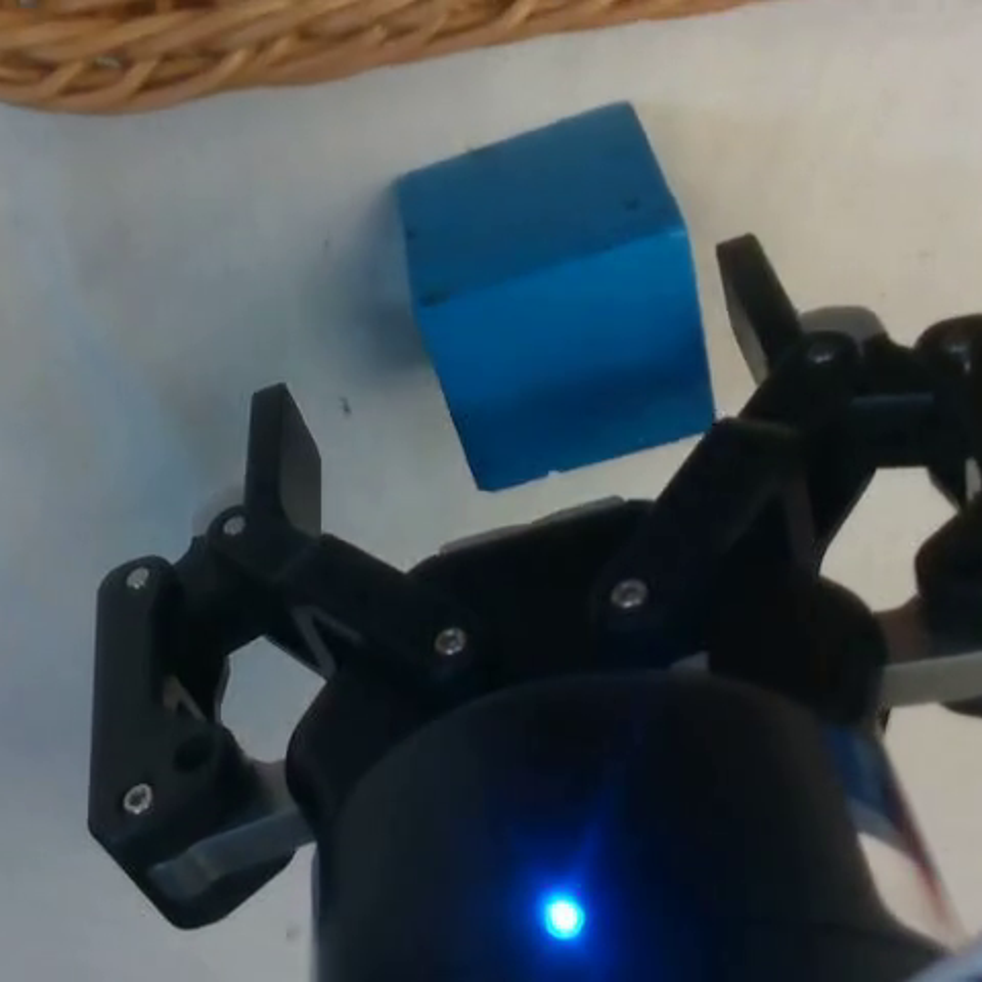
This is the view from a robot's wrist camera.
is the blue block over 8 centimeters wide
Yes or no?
No

